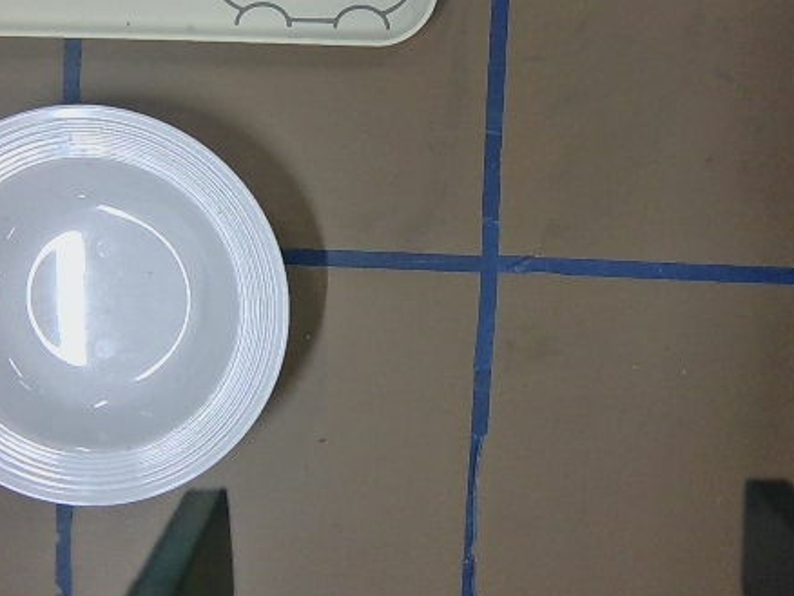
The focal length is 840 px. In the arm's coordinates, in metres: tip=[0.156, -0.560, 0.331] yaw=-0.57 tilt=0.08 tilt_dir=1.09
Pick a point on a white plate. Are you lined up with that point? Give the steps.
White plate: at (86, 308)
Spot straight below the gripper: (446, 290)
Gap right in the image ≈ -0.210 m
Gap up in the image ≈ -0.006 m
Image right, in the arm's axes = (cos(yaw), sin(yaw)) = (cos(-0.57), sin(-0.57)) = (0.842, -0.540)
Image up, in the arm's axes = (-sin(yaw), cos(yaw)) = (0.540, 0.842)
Move = gap right × image right + gap up × image up = -0.210 × (0.842, -0.540) + (-0.006) × (0.540, 0.842) = (-0.180, 0.108) m
Goal = tip + move = (0.156, -0.560) + (-0.180, 0.108) = (-0.024, -0.452) m
Length of the move = √((-0.180)² + 0.108²) = 0.210 m
Lined up (within 0.02 m)? 0.210 ≥ 0.02, so no
